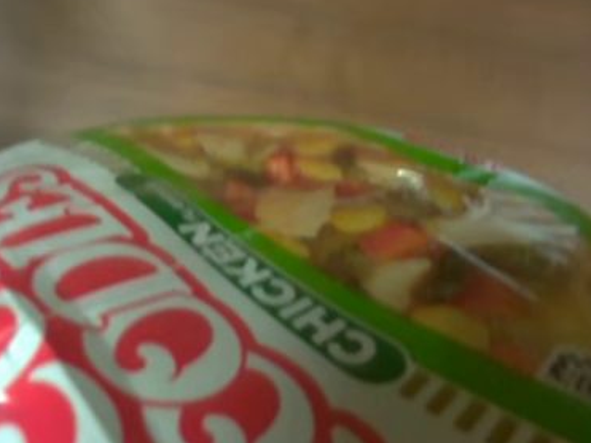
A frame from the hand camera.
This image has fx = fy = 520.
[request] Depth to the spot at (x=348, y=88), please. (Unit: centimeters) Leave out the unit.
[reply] 33.7
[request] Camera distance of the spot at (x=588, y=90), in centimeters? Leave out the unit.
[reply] 35.6
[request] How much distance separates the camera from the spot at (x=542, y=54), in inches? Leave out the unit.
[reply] 13.8
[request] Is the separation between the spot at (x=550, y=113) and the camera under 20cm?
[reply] No
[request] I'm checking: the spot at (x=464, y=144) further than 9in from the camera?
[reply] Yes
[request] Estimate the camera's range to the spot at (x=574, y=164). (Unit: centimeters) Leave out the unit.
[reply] 35.9
